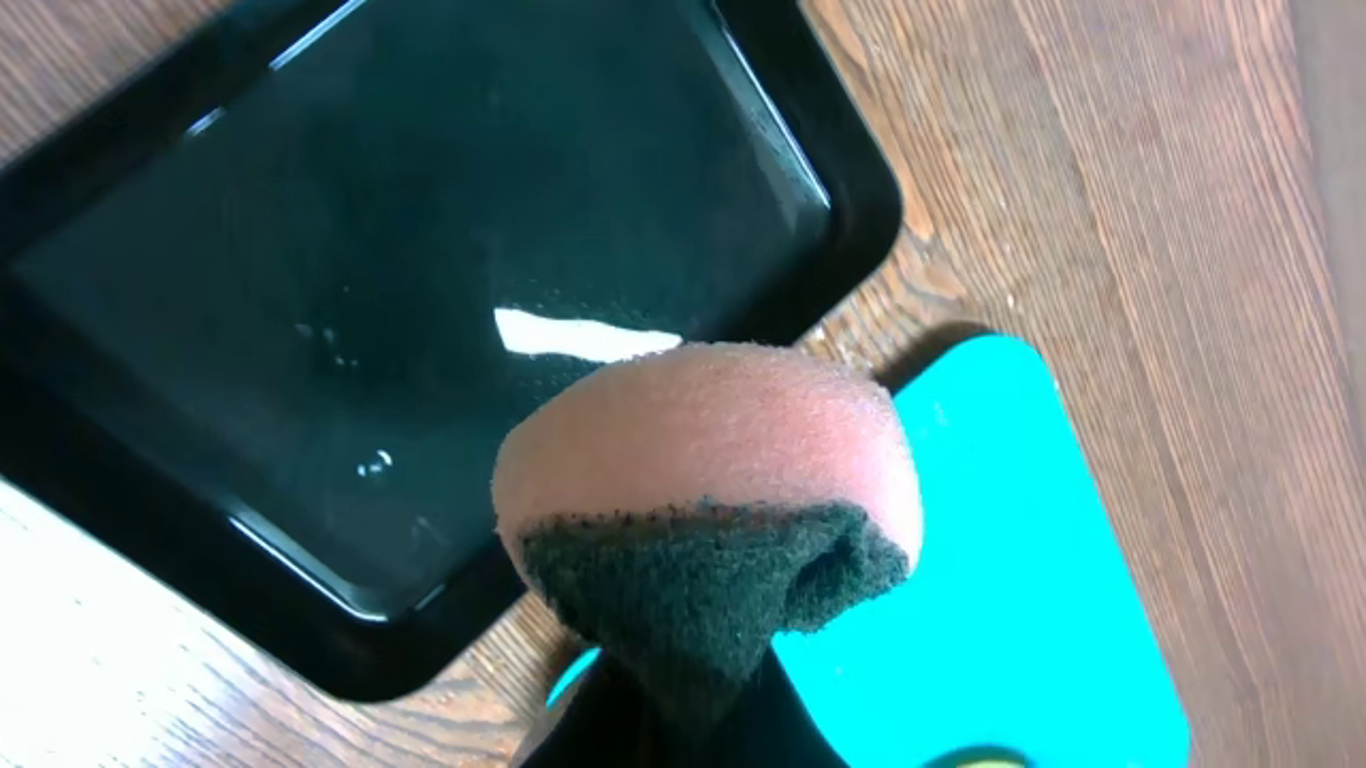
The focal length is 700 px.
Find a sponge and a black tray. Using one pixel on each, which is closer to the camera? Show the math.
Sponge: at (709, 500), depth: about 6.7 cm
Black tray: at (391, 173), depth: about 23.3 cm
Compare the depths: 6.7 < 23.3
Answer: sponge
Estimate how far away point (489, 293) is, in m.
0.254
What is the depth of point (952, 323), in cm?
33.9
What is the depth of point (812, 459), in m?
0.073
